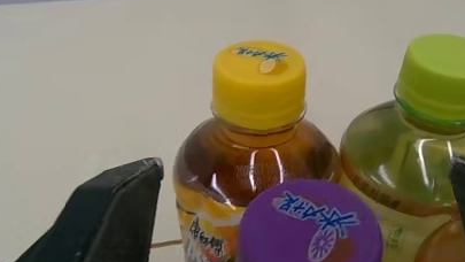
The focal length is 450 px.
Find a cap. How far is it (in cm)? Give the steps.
Position in the image: (309, 255)
Edges: (237, 261), (380, 261)
Span in the image = 380 - 237 = 143 px
Real span ~ 2.6 cm
Distance from the camera = focal length * real span / span in the image = 450 * 2.6 / 143 = 8.2 cm
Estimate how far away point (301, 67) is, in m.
0.135
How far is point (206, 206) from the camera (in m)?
0.148
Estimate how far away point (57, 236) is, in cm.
6.6
